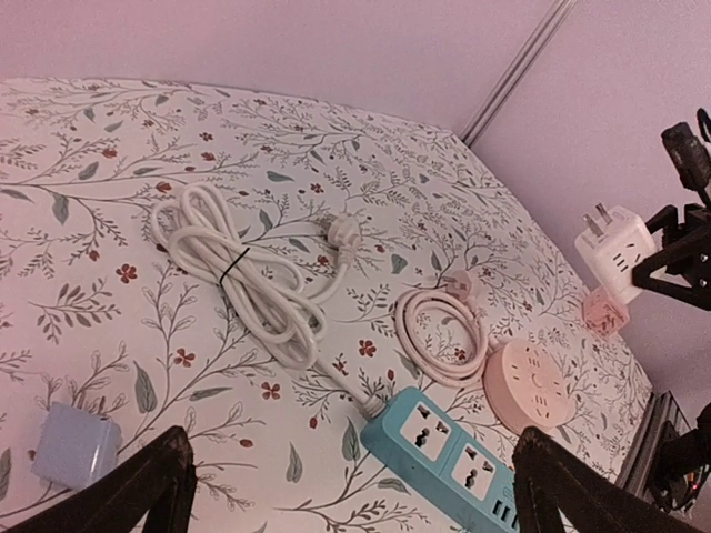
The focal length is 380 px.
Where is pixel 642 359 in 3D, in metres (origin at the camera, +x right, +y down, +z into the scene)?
(0.581, 0.197, 0.587)

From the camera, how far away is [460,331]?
373 mm

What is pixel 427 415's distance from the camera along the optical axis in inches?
9.82

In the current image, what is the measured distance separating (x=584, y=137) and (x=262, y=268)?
702mm

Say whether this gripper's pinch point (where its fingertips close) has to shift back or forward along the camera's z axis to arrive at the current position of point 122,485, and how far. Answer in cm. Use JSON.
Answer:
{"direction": "back", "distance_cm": 3.2}

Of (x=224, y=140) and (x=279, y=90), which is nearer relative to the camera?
(x=224, y=140)

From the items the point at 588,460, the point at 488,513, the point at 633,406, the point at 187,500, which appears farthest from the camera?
the point at 633,406

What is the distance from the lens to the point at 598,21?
0.571 metres

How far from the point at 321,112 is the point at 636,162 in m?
0.600

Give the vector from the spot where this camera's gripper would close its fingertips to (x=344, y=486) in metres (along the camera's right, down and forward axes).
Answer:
(-0.005, 0.095, 0.125)

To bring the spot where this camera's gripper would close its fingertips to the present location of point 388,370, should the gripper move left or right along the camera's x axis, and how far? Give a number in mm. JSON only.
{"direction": "right", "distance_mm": 29}

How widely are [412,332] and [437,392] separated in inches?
2.25

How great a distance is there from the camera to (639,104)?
54.8cm

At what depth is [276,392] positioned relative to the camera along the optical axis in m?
0.244

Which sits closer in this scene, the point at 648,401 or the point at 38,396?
the point at 38,396

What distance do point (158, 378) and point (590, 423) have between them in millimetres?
461

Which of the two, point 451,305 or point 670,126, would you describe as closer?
point 451,305

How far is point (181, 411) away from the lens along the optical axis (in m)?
0.204

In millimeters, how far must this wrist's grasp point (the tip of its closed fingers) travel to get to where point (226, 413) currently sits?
154

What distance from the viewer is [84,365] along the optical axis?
189 millimetres

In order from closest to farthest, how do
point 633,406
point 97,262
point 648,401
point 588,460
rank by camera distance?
1. point 97,262
2. point 588,460
3. point 633,406
4. point 648,401

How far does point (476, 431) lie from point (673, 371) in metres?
0.579

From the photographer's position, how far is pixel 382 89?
0.647 m

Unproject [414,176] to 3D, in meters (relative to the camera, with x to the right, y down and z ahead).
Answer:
(0.096, -0.129, 0.563)

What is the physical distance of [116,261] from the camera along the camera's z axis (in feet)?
0.808

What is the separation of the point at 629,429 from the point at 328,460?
1.501ft

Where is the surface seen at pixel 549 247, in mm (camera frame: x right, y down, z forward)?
(375, -26, 654)
